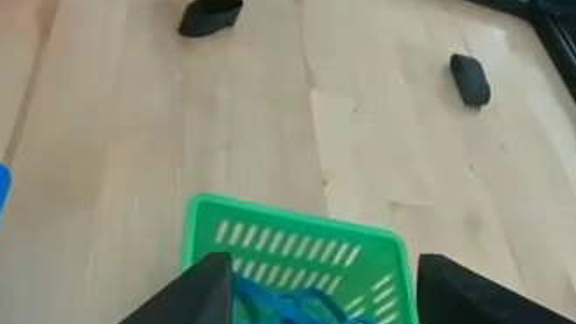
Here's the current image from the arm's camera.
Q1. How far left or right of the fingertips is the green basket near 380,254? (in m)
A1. 0.048 m right

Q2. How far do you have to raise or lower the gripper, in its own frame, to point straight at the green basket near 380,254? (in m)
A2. 0.085 m down

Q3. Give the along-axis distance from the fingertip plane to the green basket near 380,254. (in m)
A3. about 0.161 m

